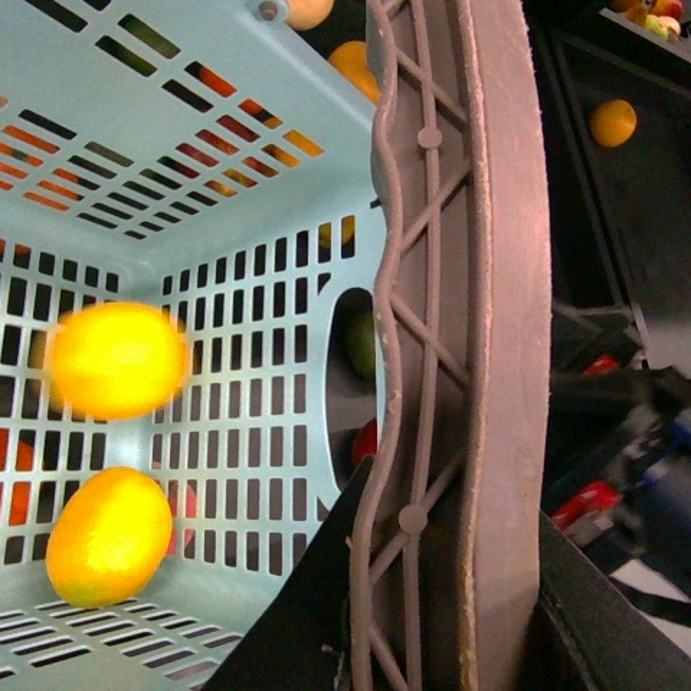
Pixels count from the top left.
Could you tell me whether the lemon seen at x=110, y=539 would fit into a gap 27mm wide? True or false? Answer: False
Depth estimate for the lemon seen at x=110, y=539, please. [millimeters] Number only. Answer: 286
